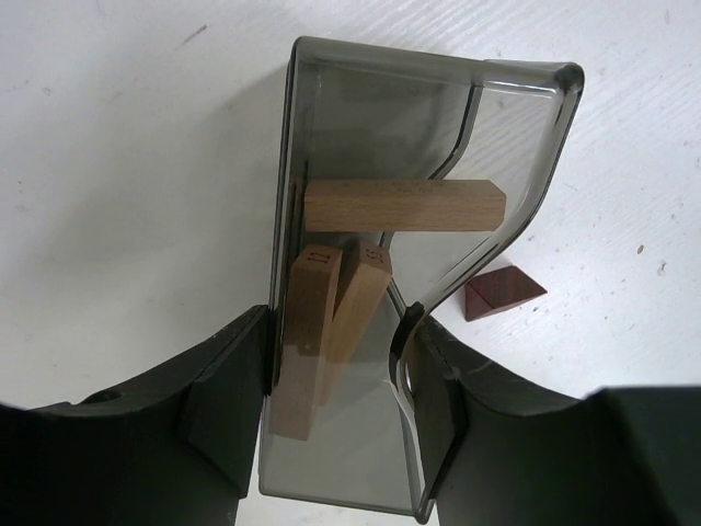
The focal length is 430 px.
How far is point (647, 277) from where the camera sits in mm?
260

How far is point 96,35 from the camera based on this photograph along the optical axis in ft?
0.453

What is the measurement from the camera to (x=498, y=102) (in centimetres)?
16.3

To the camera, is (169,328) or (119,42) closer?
(119,42)

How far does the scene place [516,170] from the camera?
0.597 feet

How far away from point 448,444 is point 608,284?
217 millimetres

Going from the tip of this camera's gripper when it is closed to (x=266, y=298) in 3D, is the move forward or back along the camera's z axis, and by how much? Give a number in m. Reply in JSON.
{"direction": "forward", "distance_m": 0.050}

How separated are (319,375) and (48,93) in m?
0.132

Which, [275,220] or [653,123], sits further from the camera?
[653,123]

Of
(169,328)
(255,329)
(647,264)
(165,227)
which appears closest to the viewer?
(255,329)

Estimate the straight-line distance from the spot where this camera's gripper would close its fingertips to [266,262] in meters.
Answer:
0.056

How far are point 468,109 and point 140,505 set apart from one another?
0.512ft

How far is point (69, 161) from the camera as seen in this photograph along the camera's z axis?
15.3 cm

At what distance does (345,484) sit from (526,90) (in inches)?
6.63

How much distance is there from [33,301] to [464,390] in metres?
0.178

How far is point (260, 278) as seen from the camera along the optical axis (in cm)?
19.4

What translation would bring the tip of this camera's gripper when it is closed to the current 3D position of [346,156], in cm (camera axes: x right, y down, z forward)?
(0.3, -5.8, 0.7)

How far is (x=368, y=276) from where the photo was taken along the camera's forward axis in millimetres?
142

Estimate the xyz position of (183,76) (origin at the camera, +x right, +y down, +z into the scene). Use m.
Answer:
(-0.060, -0.068, 0.150)

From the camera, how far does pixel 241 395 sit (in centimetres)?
11.1

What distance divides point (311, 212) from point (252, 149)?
0.158 ft

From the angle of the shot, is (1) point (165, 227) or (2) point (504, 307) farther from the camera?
(2) point (504, 307)

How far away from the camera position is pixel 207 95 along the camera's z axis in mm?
154

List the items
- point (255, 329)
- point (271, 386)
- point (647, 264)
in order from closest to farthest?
point (255, 329), point (271, 386), point (647, 264)

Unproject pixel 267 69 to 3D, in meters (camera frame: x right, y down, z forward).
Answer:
(-0.031, -0.073, 0.155)

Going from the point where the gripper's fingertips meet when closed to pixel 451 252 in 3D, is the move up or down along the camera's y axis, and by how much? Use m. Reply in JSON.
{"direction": "up", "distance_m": 0.024}

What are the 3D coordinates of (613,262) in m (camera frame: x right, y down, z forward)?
(0.151, -0.004, 0.247)
